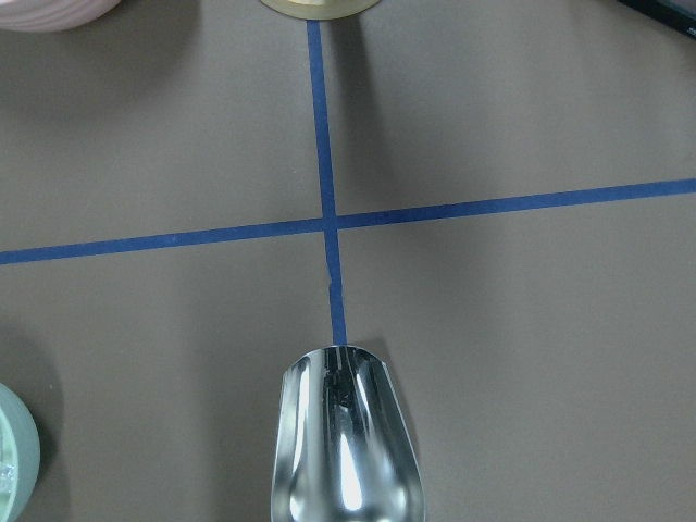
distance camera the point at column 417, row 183 37.1 cm
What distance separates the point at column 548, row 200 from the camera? 36.3 cm
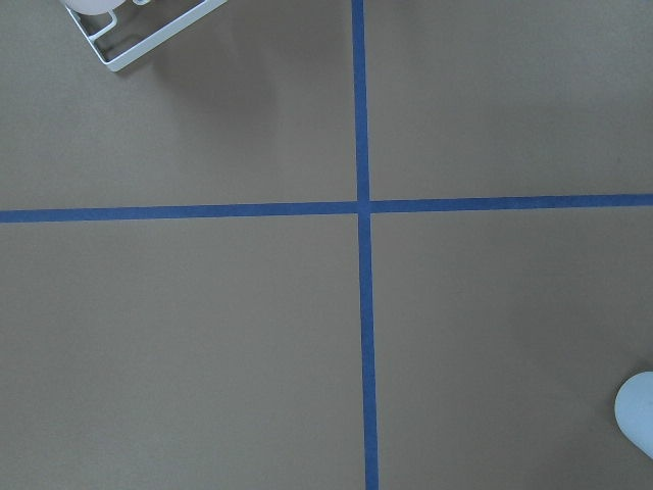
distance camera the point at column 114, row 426 36.9 cm
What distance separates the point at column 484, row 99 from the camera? 38.1 cm
